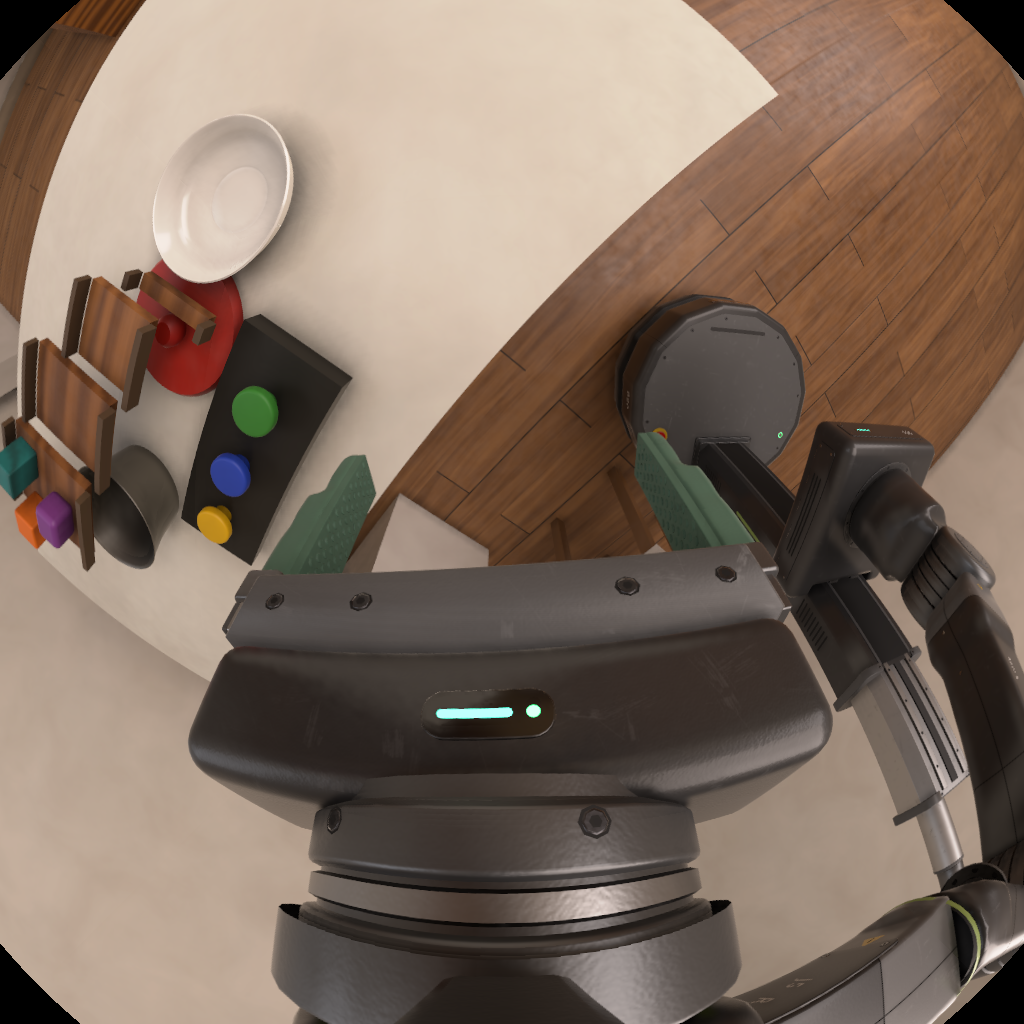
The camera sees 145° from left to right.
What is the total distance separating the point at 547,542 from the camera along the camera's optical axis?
1514mm

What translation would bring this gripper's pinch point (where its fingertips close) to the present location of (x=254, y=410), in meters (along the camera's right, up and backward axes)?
(-0.265, 0.086, -0.191)

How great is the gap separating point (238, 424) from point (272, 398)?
0.05 m

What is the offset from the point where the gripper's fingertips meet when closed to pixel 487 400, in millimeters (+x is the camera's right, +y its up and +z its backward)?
(-70, 317, -1025)

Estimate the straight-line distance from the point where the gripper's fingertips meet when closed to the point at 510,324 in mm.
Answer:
282

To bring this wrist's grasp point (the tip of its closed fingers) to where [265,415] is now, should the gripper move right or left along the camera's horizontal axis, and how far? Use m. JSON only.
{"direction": "left", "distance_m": 0.252}

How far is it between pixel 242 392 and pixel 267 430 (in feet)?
0.17

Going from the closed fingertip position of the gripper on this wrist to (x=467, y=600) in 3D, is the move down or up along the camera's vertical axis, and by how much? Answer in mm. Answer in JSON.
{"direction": "down", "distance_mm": 36}

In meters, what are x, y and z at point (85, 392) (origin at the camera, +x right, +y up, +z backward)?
(-0.477, 0.134, -0.254)

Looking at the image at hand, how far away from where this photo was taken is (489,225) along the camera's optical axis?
324mm

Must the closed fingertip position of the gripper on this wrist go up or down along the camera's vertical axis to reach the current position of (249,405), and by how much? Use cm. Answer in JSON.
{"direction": "up", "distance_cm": 9.1}

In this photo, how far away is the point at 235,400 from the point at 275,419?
5.2 centimetres

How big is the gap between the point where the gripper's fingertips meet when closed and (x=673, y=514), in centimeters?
7.2

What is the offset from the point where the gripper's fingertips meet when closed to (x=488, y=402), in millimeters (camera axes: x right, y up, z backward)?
(-67, 312, -1029)

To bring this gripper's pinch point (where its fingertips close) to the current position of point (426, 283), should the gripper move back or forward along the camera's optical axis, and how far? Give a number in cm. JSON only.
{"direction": "forward", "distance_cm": 19.3}

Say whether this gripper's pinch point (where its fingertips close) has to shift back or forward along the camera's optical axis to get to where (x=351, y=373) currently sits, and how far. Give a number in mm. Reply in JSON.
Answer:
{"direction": "forward", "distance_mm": 245}

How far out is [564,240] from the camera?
334 mm

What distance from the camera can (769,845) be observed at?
3.643 feet

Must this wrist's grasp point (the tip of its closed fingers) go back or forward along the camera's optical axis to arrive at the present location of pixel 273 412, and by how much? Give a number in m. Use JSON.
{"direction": "forward", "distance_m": 0.197}

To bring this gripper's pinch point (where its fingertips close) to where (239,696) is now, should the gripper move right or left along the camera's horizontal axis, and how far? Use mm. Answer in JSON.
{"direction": "left", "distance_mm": 43}
